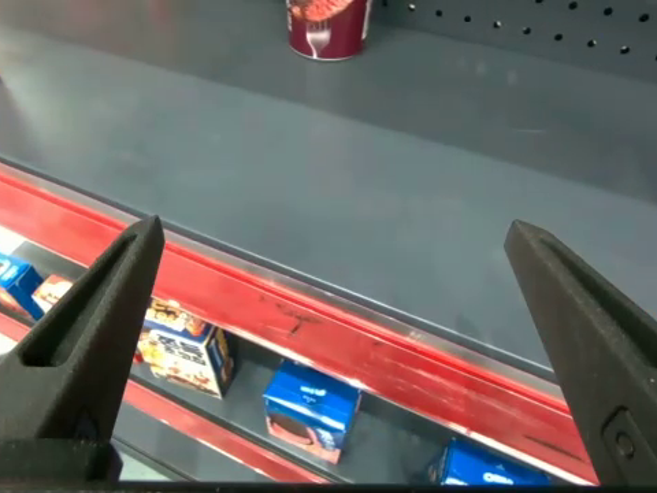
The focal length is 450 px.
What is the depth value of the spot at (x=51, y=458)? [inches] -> 2.3
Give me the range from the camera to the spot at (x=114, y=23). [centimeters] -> 41.6
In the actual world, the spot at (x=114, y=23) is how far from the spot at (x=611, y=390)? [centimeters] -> 48.3
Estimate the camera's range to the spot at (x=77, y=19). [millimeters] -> 417
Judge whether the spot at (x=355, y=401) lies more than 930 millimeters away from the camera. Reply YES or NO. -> NO.
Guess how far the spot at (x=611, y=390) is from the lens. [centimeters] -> 8.5
